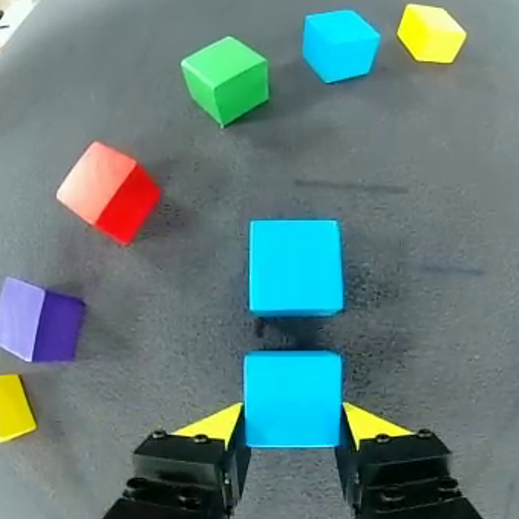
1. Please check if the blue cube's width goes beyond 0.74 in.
yes
